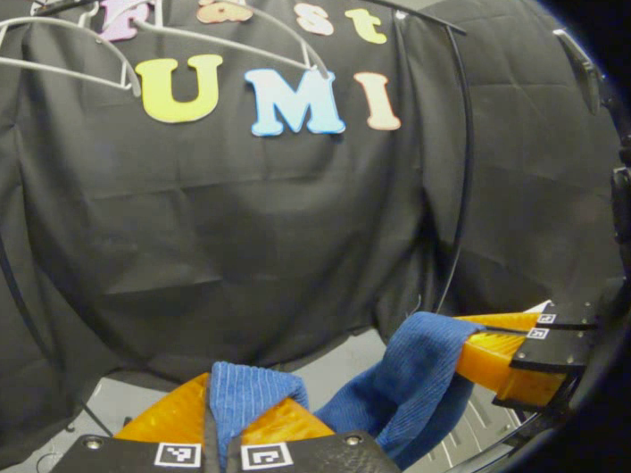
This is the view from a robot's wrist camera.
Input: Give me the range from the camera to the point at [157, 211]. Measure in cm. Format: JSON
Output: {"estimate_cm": 83.0}
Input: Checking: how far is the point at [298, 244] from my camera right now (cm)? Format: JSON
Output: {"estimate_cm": 105.6}
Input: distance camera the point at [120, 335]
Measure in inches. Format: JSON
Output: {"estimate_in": 35.1}
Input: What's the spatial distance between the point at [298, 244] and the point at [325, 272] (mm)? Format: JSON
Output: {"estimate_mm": 214}
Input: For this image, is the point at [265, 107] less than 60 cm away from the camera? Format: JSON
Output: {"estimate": false}
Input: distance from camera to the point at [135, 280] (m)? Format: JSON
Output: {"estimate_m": 0.858}
